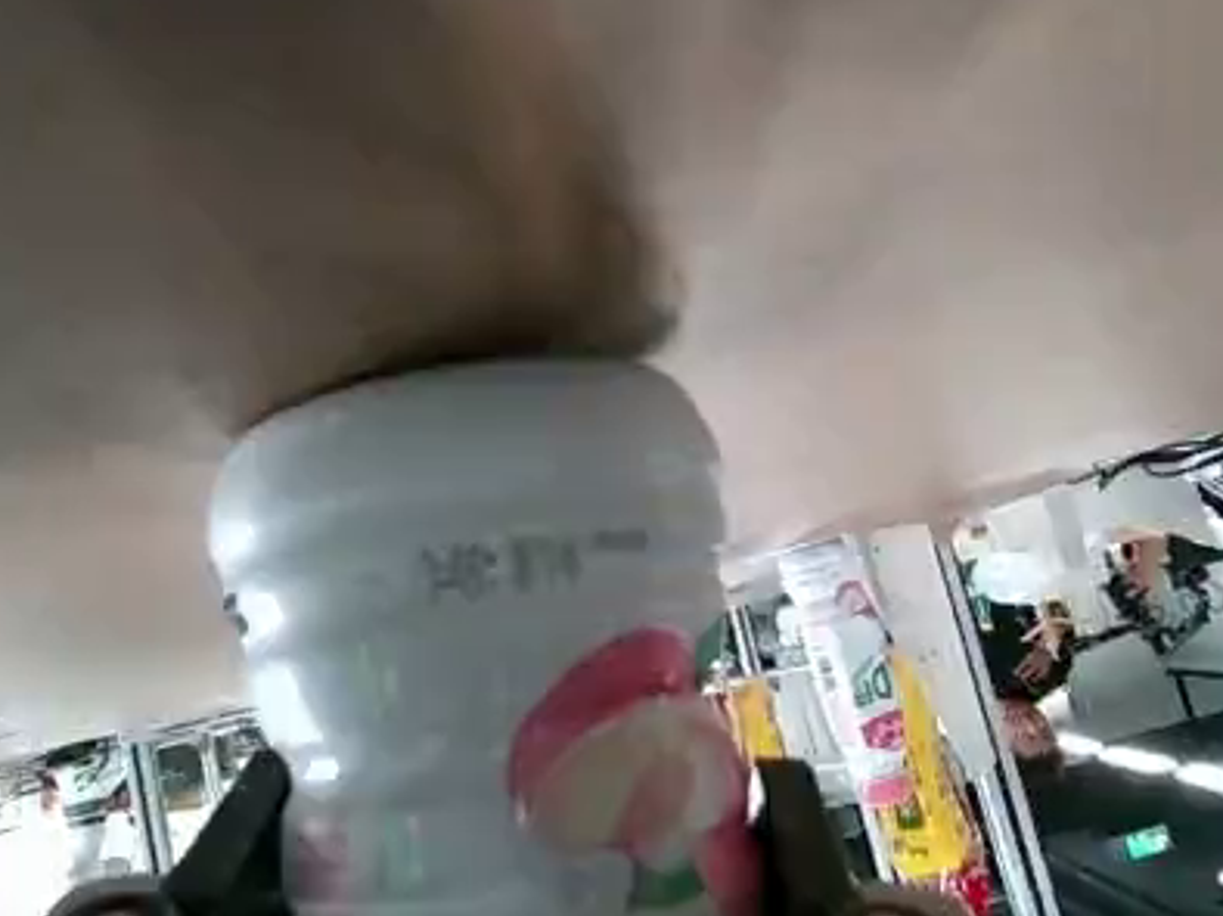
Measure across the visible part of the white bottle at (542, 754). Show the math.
Physical span ≈ 4.3 cm
Opposite edges: (297, 779), (726, 737)
Apparent span = √((726 - 297)² + (779 - 737)²) = 431 px
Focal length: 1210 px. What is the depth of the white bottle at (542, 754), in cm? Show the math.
Depth = focal length × physical span / apparent span = 1210 × 4.3 / 431 = 12.1 cm
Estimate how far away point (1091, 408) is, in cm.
39.3
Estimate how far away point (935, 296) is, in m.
0.161
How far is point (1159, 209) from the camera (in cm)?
14.4
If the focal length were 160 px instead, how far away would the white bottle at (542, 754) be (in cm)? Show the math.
Depth = focal length × physical span / apparent span = 160 × 4.3 / 431 = 1.6 cm
